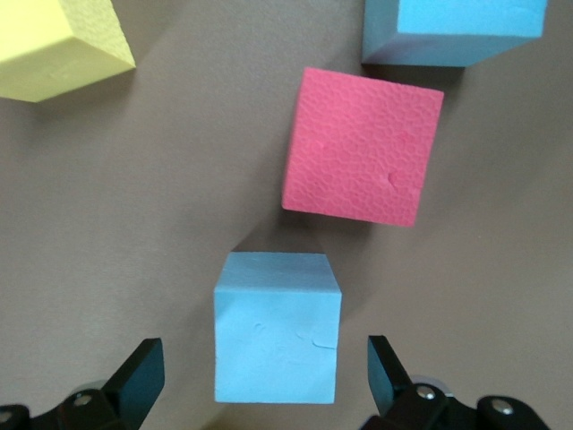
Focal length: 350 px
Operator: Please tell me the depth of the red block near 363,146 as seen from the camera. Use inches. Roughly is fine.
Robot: About 6 inches
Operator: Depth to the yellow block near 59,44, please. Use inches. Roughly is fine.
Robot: About 5 inches
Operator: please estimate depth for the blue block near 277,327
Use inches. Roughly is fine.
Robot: About 6 inches
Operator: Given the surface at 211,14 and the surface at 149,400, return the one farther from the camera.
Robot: The surface at 211,14
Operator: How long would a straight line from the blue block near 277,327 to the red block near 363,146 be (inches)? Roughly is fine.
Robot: About 4 inches
